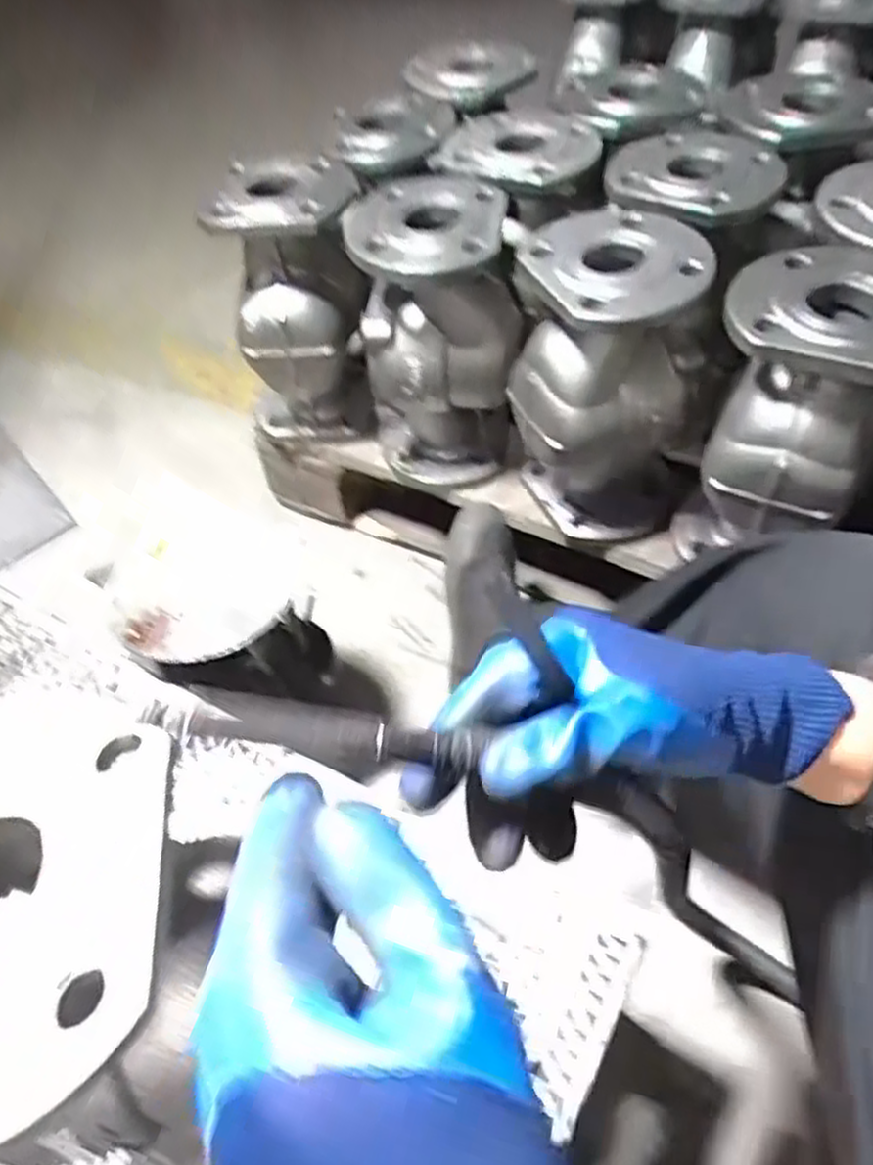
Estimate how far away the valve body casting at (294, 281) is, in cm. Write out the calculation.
Opposite edges: (272, 158), (297, 440)
Physical size ≈ 32.7 cm
Size in pixels = √((297 − 272)² + (440 − 158)²) = 283 px
Focal length ≈ 760 px
Distance = focal length × physical size / size in pixels = 760 × 32.7 / 283 = 87.8 cm
